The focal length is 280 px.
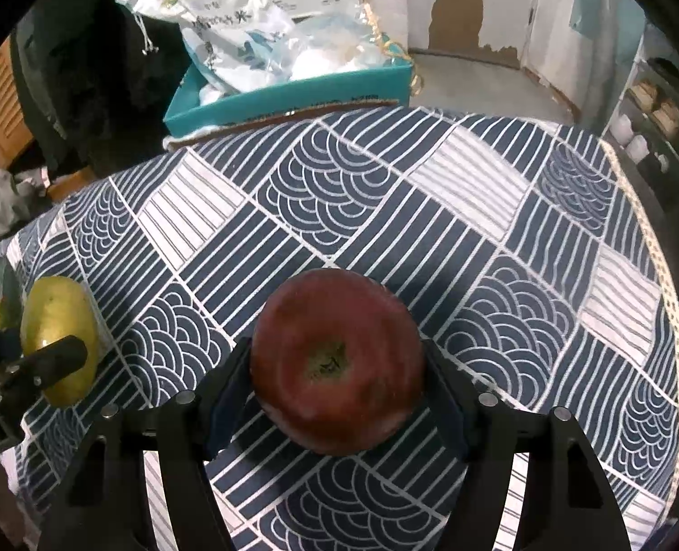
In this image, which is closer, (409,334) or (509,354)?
(409,334)

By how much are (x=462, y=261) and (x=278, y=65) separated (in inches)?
14.51

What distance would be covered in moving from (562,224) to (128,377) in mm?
322

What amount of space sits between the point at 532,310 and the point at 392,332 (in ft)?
0.346

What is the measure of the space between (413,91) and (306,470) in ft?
1.429

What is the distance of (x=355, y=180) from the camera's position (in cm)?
17.2

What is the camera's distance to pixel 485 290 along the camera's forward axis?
0.145 metres

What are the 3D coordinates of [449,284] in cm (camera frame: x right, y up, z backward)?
(6.3, -0.5, -15.1)

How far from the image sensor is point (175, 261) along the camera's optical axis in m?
0.170

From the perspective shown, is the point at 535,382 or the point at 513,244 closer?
the point at 535,382

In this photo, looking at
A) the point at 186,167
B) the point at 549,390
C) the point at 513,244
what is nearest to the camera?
the point at 549,390

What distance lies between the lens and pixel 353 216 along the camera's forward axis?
0.170 meters

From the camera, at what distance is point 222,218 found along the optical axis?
7.00 inches

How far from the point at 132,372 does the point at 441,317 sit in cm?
19.8

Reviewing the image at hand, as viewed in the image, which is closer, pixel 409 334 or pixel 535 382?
pixel 409 334

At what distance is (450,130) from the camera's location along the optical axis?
0.175 meters

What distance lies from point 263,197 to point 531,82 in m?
1.651

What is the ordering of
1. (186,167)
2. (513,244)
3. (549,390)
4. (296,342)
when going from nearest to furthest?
(296,342)
(549,390)
(513,244)
(186,167)

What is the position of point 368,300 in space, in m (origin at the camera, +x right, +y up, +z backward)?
(0.010, -0.009, -0.096)

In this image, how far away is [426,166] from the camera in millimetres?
168

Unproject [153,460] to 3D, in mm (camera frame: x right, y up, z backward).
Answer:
(-114, -115, -115)

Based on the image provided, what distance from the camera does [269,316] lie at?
0.099 metres

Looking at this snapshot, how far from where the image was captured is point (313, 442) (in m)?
0.088
